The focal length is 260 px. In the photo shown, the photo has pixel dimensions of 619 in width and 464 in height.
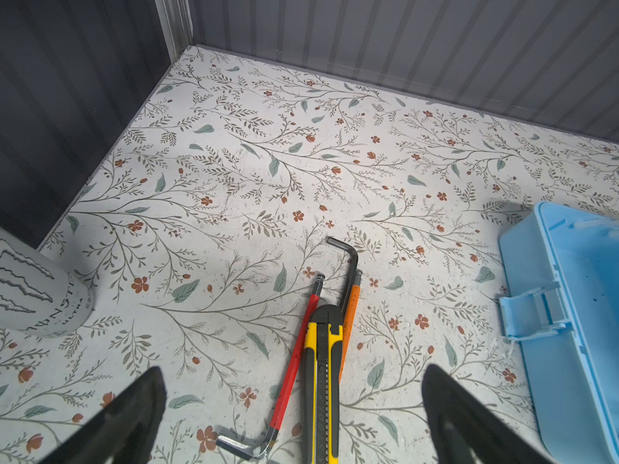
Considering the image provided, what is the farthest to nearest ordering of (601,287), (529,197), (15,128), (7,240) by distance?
(529,197) → (601,287) → (15,128) → (7,240)

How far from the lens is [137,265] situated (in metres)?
0.29

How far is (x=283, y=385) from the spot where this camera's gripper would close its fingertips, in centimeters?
18.7

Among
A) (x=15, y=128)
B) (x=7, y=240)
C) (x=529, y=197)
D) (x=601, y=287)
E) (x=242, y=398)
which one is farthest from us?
(x=529, y=197)

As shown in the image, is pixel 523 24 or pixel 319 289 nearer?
pixel 319 289

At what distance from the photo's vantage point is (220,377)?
258 millimetres

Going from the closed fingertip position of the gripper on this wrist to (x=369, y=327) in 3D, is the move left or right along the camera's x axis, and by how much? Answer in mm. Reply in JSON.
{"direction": "right", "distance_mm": 76}

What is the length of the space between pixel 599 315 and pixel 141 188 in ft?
2.08

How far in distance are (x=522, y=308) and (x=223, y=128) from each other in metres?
0.47

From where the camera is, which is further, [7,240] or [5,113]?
[5,113]

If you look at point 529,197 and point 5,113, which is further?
point 529,197

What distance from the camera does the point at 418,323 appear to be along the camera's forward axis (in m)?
0.32

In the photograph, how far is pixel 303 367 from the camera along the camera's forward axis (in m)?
0.26

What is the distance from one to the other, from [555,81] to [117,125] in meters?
0.82

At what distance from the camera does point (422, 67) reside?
552 mm

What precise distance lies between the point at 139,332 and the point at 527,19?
0.73 meters

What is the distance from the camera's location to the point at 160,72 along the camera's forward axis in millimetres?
512

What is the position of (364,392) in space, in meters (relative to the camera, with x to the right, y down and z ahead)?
(0.056, 0.156, 0.275)

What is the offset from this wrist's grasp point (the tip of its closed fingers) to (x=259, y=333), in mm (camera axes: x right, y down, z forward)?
(-48, 54, 190)

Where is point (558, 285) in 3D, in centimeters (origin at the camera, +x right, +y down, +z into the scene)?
(26.3, 5.3, 29.6)

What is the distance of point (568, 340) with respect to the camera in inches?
10.86

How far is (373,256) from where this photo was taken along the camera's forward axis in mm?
355

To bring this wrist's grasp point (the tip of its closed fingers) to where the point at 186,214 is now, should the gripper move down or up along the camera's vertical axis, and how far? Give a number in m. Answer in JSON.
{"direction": "up", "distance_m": 0.073}

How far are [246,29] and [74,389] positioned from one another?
614mm

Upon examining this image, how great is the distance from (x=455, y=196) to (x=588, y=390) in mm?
262

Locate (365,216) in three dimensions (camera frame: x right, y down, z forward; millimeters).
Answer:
(79, -20, 385)

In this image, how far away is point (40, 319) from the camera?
0.21 meters
